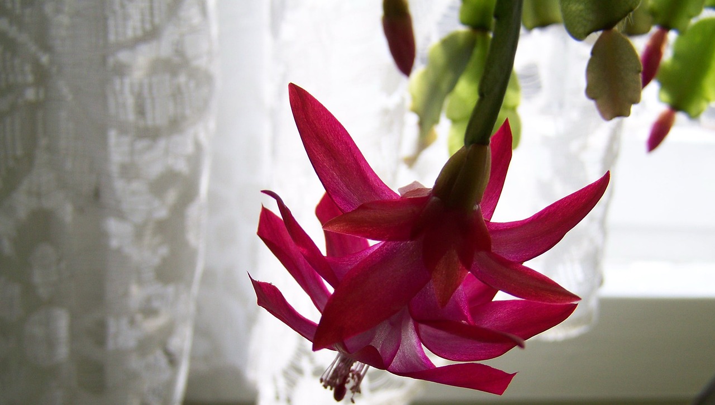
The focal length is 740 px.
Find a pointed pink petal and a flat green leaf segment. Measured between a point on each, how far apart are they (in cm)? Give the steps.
Pointed pink petal: at (498, 321), depth ≈ 12.0 cm
Flat green leaf segment: at (438, 81), depth ≈ 19.6 cm
Gap in the image plane ≈ 5.2 cm
Depth gap = 19.6 − 12.0 = 7.6 cm
Total distance = √(gap in the image plane² + depth gap²) = √(5.2² + 7.6²) = 9.2 cm
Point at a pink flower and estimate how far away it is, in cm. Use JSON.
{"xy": [415, 262], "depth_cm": 11.3}
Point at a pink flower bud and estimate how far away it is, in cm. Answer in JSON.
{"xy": [653, 55], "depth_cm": 18.7}
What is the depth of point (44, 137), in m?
0.22
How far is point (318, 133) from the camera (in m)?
0.11
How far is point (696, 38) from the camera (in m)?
0.21
